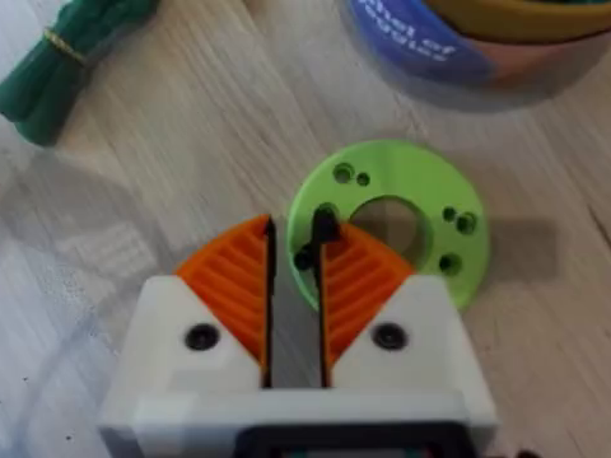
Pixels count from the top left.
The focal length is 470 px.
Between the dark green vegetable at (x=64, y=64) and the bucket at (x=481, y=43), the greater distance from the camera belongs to the dark green vegetable.
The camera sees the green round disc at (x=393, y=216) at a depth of 21.5 centimeters.
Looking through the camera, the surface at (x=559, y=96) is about 22.9 centimeters away.
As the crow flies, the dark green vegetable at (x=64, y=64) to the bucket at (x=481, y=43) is 17.9 centimeters.
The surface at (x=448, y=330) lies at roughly 14.4 centimeters from the camera.
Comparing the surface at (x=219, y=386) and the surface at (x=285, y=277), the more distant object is the surface at (x=285, y=277).
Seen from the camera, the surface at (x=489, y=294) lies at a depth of 22.4 centimeters.
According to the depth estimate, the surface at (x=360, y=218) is 21.5 centimeters from the camera.
